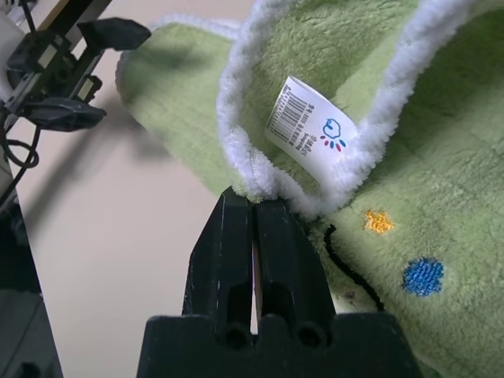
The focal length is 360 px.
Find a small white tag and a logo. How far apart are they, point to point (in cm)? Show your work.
Small white tag: at (307, 126), depth ≈ 13.3 cm
Logo: at (330, 130), depth ≈ 12.9 cm
Difference across the image ≈ 0.8 cm
Depth difference = 13.3 - 12.9 = 0.4 cm
Distance = √(difference across the image² + depth difference²) = √(0.8² + 0.4²) = 0.9 cm
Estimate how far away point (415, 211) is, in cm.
11.9
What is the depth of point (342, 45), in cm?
13.3
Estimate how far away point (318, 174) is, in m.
0.132
